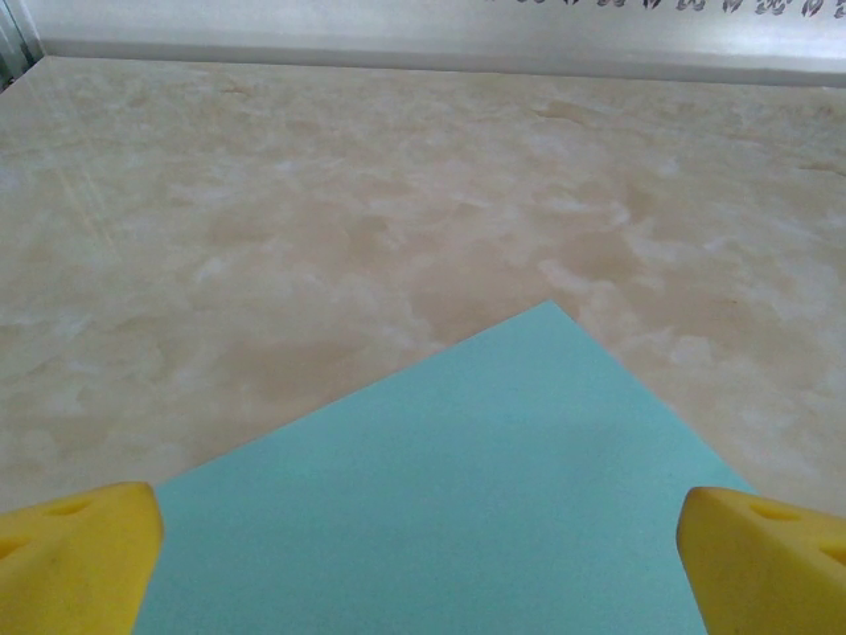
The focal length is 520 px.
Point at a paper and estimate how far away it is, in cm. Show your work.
Pixel: (497, 488)
Edge pixels: (197, 468), (729, 468)
Size in pixels = 729 - 197 = 532 px
Physical size ≈ 17.7 cm
Depth = focal length · physical size / size in pixels = 520 · 17.7 / 532 = 17.3 cm
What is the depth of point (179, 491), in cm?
16.2
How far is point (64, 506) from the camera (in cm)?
8.2
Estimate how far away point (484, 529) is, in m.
0.16
